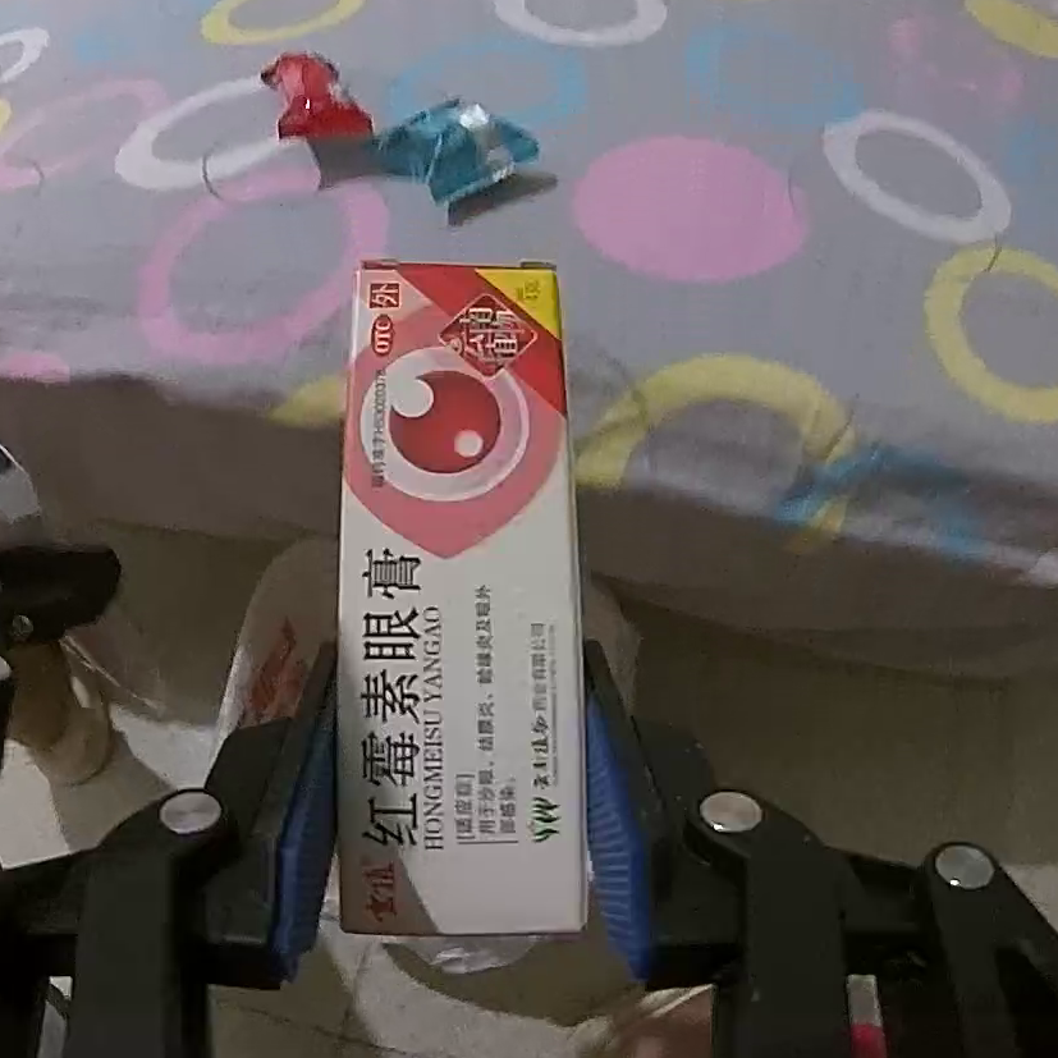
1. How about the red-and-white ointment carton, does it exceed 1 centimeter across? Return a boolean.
True
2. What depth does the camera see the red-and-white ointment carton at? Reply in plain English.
10.5 centimeters or so.
